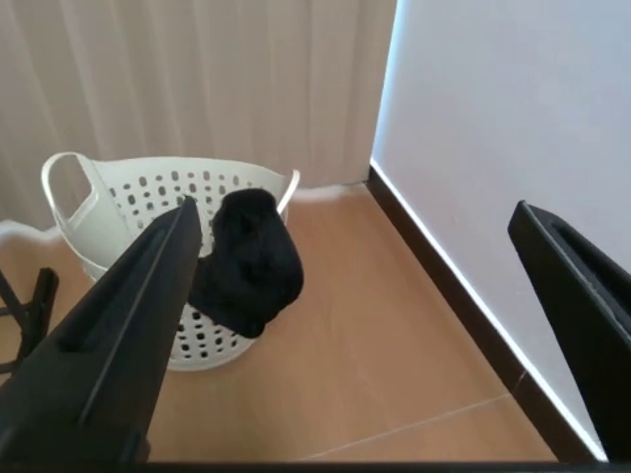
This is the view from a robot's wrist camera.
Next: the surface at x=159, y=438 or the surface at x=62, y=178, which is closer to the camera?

That would be the surface at x=159, y=438.

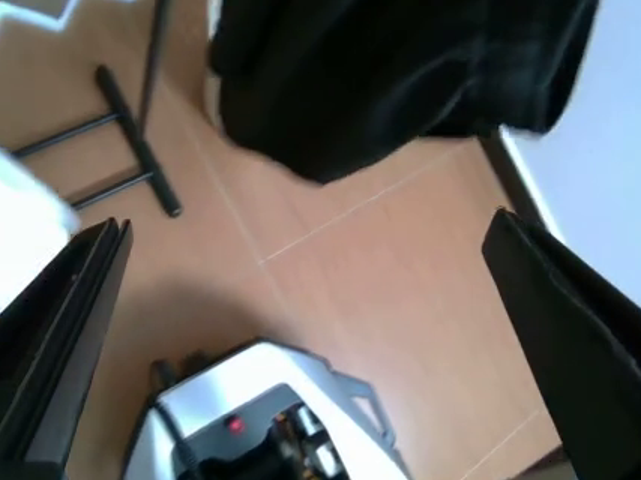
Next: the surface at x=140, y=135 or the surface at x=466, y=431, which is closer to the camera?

That would be the surface at x=140, y=135.

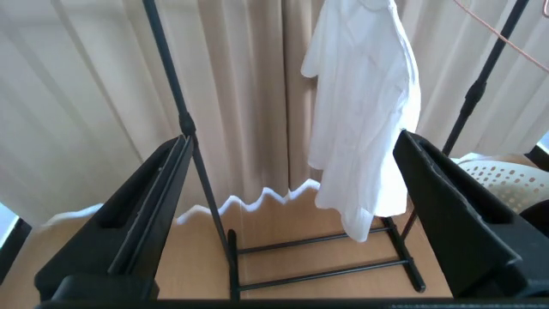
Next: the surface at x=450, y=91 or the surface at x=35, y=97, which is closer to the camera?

That would be the surface at x=35, y=97.

